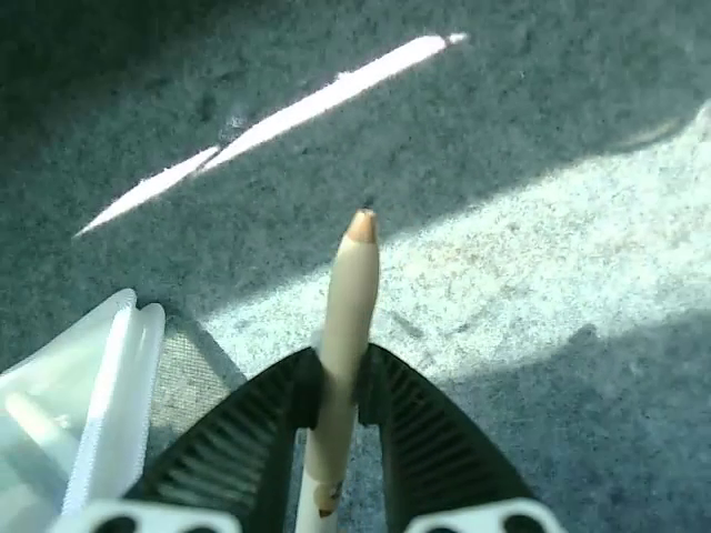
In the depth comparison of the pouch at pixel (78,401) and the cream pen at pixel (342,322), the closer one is the cream pen.
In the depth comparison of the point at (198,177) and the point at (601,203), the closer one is the point at (601,203).
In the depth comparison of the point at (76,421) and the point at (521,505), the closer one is the point at (521,505).
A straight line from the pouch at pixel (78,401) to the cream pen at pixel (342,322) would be 225mm long.
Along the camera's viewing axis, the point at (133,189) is 260mm out.
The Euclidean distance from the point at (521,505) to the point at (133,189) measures 245mm.
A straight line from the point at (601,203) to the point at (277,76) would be 153mm long.
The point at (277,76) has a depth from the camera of 234mm.
